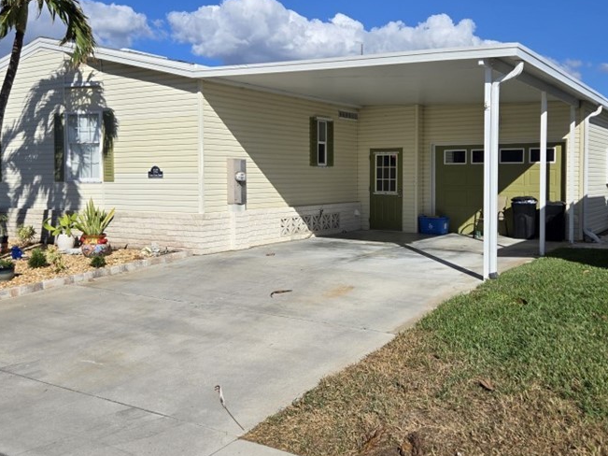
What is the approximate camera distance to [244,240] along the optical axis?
12.5m

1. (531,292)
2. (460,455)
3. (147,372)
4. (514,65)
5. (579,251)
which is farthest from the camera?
(579,251)

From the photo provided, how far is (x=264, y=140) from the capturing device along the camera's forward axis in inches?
512

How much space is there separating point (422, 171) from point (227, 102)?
570 centimetres

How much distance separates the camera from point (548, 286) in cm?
824

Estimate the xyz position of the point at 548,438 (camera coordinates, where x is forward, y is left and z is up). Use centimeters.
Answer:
(396, -150, -129)

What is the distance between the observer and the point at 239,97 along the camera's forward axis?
12276mm

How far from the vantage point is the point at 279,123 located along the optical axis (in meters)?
13.4

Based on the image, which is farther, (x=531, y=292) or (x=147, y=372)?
(x=531, y=292)

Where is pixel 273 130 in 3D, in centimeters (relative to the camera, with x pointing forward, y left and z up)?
(1325, 64, 205)

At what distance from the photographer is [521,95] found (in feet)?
42.6

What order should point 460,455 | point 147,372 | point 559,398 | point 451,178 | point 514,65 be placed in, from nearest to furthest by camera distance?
point 460,455 < point 559,398 < point 147,372 < point 514,65 < point 451,178

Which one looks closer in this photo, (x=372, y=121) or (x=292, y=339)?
(x=292, y=339)

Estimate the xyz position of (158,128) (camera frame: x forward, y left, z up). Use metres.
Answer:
(11.97, 2.75, 1.89)

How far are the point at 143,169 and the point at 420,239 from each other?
6090 millimetres

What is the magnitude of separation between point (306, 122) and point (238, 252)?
384cm

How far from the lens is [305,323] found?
7.01 meters

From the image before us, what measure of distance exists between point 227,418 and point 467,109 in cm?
1182

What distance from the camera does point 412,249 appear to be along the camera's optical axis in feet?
40.3

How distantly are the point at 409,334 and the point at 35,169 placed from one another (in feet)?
34.2

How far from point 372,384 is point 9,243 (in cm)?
1097

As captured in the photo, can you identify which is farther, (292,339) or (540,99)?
(540,99)

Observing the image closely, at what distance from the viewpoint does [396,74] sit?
10.5 meters
